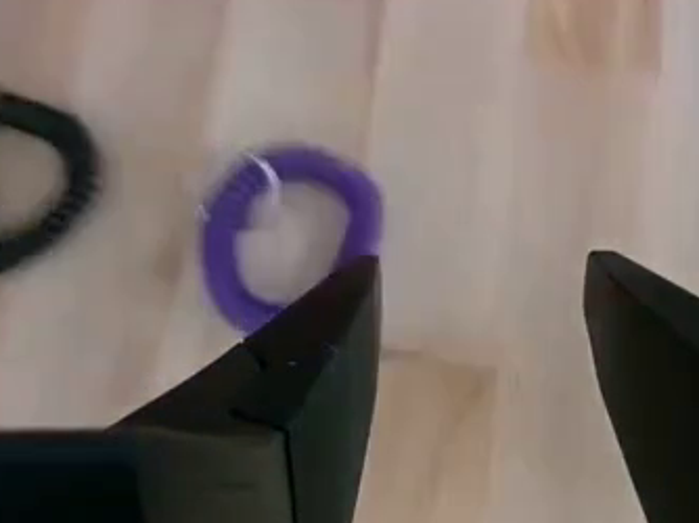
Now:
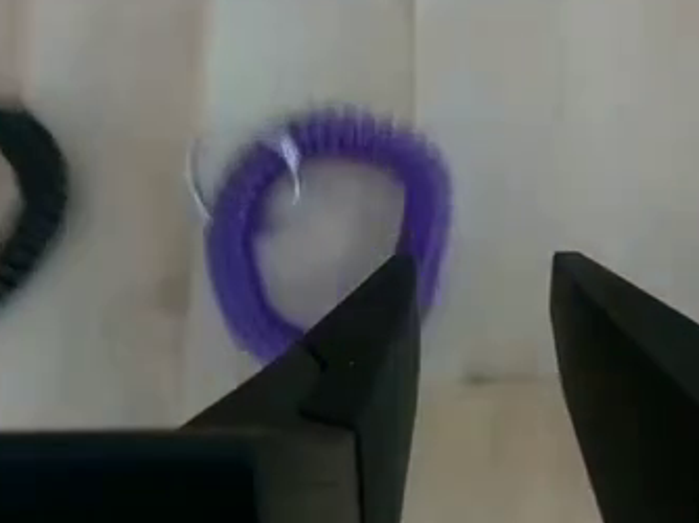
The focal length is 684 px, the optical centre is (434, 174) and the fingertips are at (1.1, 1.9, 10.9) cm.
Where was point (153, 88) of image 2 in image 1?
[171, 113]
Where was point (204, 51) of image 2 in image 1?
[213, 90]
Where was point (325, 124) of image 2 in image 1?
[297, 156]
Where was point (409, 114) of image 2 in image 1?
[361, 156]
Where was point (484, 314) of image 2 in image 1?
[397, 307]
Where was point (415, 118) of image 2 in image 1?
[366, 160]
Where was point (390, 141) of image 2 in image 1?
[345, 175]
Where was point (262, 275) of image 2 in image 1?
[239, 262]
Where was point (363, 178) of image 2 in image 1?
[320, 200]
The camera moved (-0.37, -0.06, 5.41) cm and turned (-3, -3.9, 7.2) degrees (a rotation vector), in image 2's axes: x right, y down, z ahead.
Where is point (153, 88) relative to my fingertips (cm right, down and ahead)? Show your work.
Match in image 1: (171, 113)
Lens distortion: small
With the camera's turn undone = (171, 113) rotated by (3, 3.9, -7.2) degrees = (214, 109)
Shift in x = 214 - 153 = 61 px
Pixels from centre = 214 - 434 = -220 px
Depth = (focal length * move right - pixels from centre * move ahead) / shift = (684 * (-0.37) - (-220) * 5.41) / 61 = (-253.08 - (-1190.2)) / 61 = 937.12 / 61 = 15.4 cm
Right of the camera = (x - centre x) * depth / focal length = (153 - 434) * 15.4 / 684 = -6.3 cm
Down from the camera = (y - centre y) * depth / focal length = (88 - 174) * 15.4 / 684 = -1.9 cm
From the fingertips = (right, down, depth) - fingertips = (-6.3, -1.9, 15.4) - (1.1, 1.9, 10.9) = (-7.4, -3.8, 4.5) cm
If I closed now, would that point be between the fingertips? no
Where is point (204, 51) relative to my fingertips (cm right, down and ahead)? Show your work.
Match in image 1: (213, 90)
Lens distortion: small
With the camera's turn undone = (213, 90) rotated by (3, 3.9, -7.2) degrees = (251, 81)
Shift in x = 251 - 204 = 47 px
Pixels from centre = 251 - 434 = -183 px
Depth = (focal length * move right - pixels from centre * move ahead) / shift = (684 * (-0.37) - (-183) * 5.41) / 47 = (-253.08 - (-990.03)) / 47 = 736.95 / 47 = 15.7 cm
Right of the camera = (x - centre x) * depth / focal length = (204 - 434) * 15.7 / 684 = -5.3 cm
Down from the camera = (y - centre y) * depth / focal length = (51 - 174) * 15.7 / 684 = -2.8 cm
From the fingertips = (right, down, depth) - fingertips = (-5.3, -2.8, 15.7) - (1.1, 1.9, 10.9) = (-6.4, -4.7, 4.8) cm
If I closed now, would that point be between the fingertips? no
